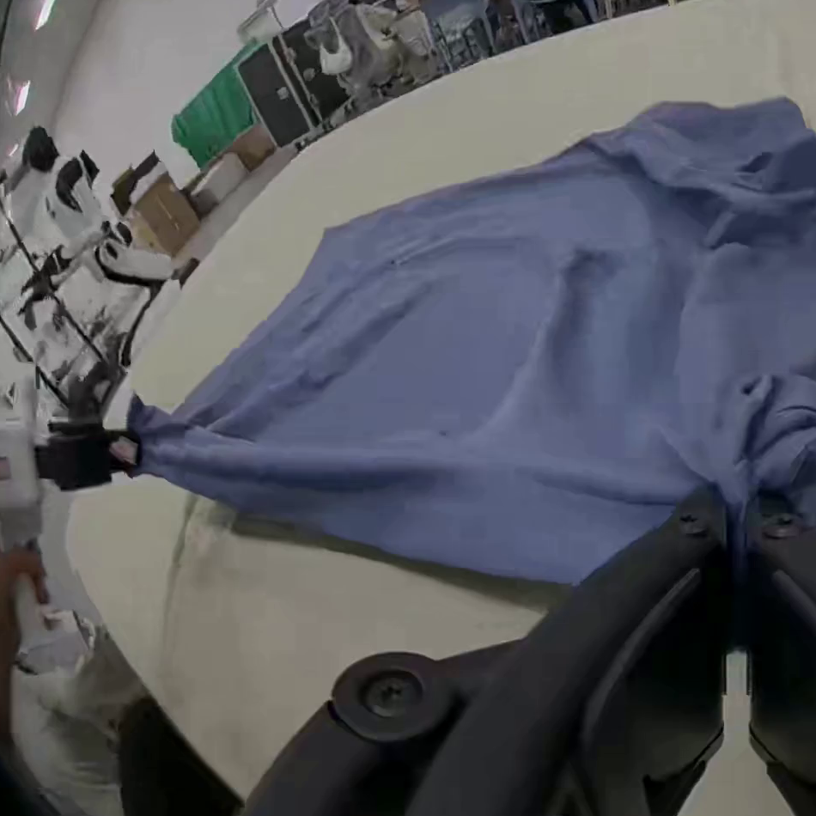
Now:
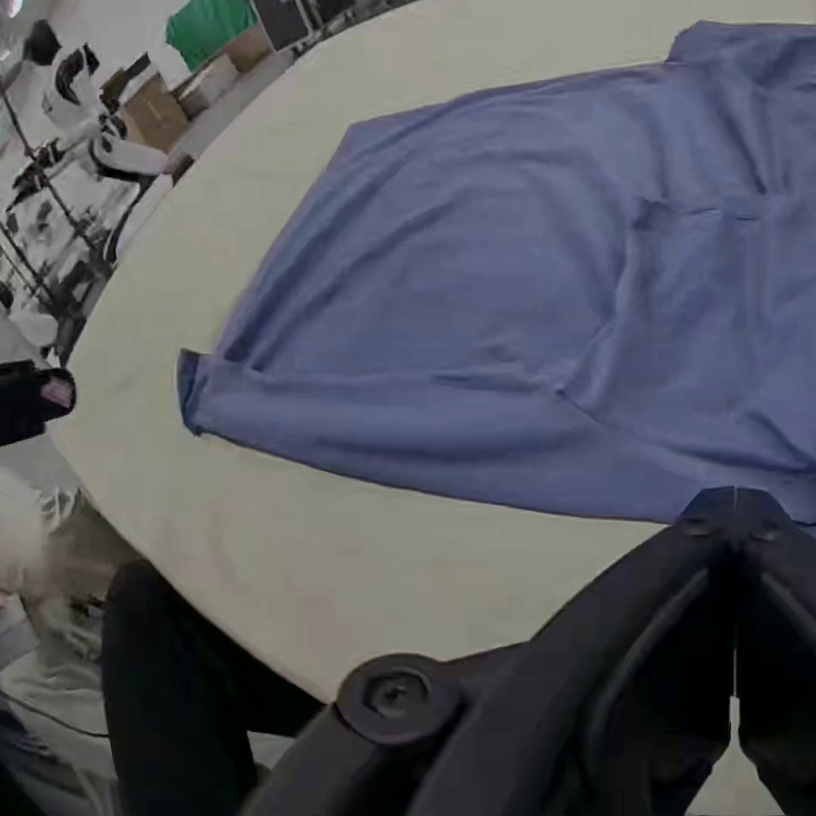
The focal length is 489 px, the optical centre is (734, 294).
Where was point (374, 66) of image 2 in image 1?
[350, 173]
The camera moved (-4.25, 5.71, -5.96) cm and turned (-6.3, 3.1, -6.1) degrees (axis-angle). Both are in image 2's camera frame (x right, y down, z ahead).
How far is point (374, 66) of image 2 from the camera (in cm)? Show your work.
Same point in image 1: (350, 173)
Lens distortion: too large to triangulate
Depth ≈ 72.3 cm
